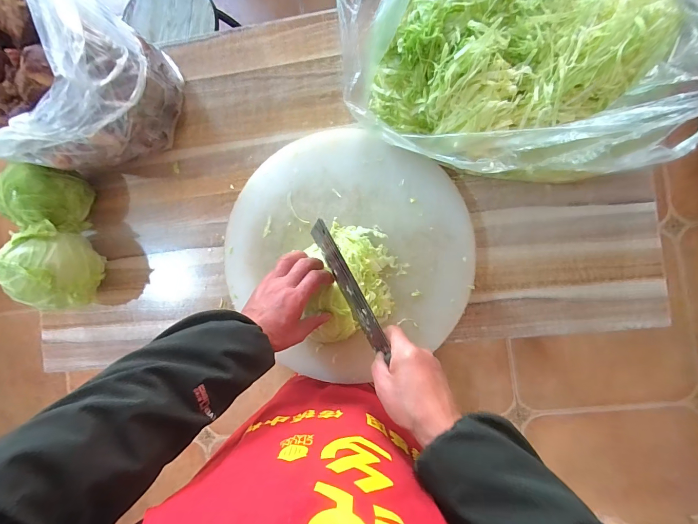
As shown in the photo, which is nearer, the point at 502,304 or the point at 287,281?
the point at 287,281

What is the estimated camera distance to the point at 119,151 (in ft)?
1.818

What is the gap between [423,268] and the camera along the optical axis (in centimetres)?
55.3

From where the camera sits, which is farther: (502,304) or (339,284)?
(502,304)

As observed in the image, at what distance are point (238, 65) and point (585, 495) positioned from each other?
1.873 m

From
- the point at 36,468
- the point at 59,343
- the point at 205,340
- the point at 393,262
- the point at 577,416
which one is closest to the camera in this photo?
the point at 36,468

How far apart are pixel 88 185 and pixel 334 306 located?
52.1 centimetres

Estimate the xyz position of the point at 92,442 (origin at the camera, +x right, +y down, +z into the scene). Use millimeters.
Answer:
(-197, 138, 264)

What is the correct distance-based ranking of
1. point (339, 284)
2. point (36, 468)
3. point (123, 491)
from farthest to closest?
1. point (339, 284)
2. point (123, 491)
3. point (36, 468)

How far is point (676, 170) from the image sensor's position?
1.189 m

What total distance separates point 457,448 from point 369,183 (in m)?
0.394

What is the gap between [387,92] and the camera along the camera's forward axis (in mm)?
520

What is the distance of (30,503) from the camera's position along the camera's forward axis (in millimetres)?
223

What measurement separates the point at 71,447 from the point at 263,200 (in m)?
0.416

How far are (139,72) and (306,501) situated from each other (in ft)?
1.993

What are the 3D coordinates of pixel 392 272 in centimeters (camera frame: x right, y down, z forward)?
(7.0, 1.7, 55.1)

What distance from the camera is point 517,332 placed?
21.98 inches

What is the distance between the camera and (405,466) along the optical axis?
1.118 feet

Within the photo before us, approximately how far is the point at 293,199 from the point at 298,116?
0.528 ft

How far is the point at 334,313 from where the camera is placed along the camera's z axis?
498 mm

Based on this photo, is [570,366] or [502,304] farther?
[570,366]

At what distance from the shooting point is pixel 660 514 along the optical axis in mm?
1242

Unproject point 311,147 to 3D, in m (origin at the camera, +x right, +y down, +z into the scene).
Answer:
(-0.062, -0.190, 0.568)
